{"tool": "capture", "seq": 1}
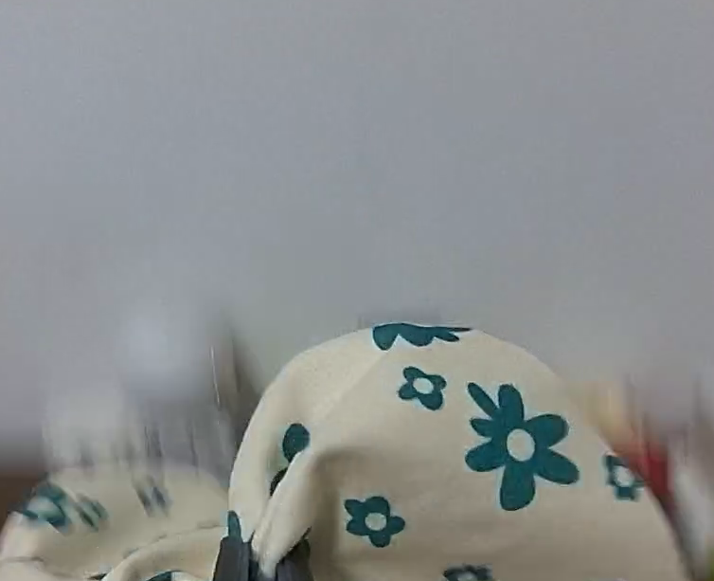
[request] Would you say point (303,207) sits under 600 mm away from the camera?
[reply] Yep
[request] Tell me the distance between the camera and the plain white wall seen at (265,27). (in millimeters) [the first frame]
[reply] 405 mm
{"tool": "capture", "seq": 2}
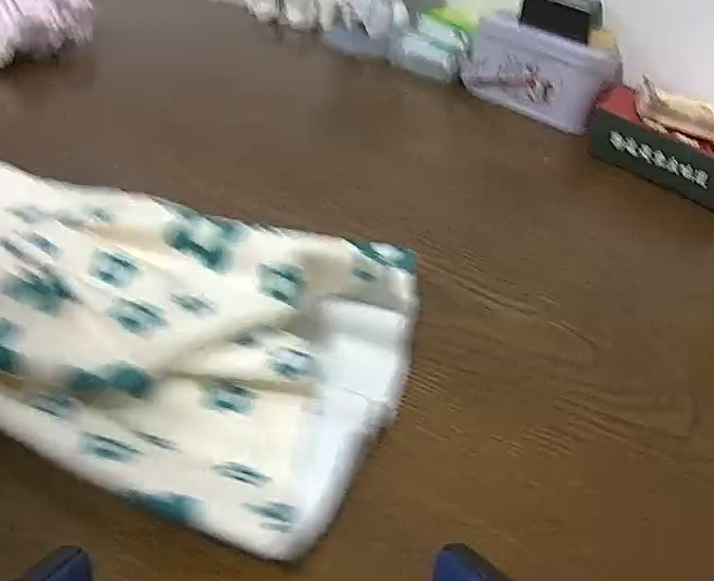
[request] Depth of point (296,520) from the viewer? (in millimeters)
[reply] 191 mm
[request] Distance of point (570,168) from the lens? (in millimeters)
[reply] 450 mm
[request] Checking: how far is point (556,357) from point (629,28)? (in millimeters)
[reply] 356 mm
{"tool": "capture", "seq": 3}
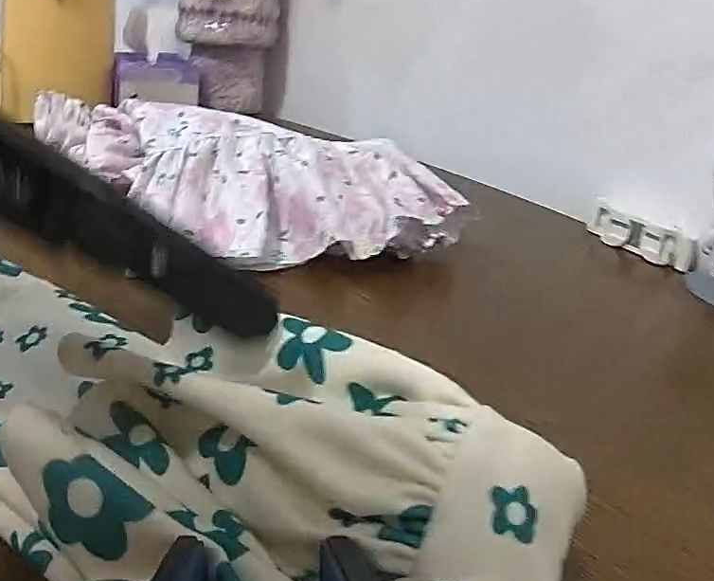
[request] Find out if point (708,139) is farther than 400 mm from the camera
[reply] Yep
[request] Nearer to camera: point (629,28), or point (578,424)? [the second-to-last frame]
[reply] Point (578,424)
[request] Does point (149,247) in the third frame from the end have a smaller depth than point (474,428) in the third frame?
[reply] Nope
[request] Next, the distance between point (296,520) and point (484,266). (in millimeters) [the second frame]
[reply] 181 mm
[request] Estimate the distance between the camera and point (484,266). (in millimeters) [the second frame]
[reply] 336 mm
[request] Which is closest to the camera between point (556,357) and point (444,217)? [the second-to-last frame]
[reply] Point (556,357)
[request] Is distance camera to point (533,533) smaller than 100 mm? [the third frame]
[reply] Nope
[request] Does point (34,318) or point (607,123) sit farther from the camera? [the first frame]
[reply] Point (34,318)
